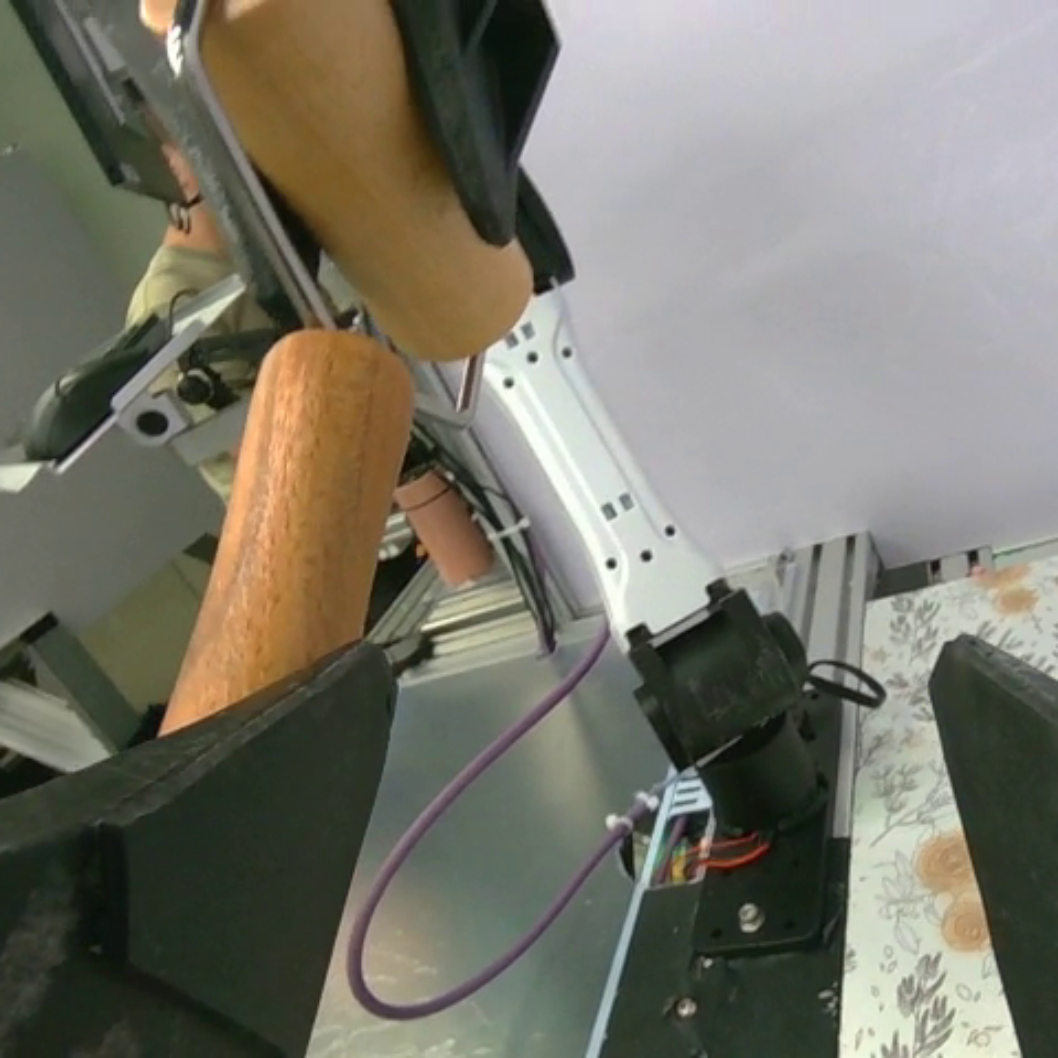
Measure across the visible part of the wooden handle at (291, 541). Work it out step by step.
True size: about 2.5 cm
Opposite edges: (226, 524), (375, 565)
Size in pixels = sqrt((375 - 226)^2 + (565 - 524)^2) = 155 px
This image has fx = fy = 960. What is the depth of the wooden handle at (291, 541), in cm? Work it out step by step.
Depth = focal length * true size / size in pixels = 960 * 2.5 / 155 = 15.5 cm
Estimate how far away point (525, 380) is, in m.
0.496
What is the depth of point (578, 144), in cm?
70.1
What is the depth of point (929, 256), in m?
0.688
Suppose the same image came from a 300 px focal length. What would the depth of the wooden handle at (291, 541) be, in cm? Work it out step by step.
Depth = focal length * true size / size in pixels = 300 * 2.5 / 155 = 4.8 cm
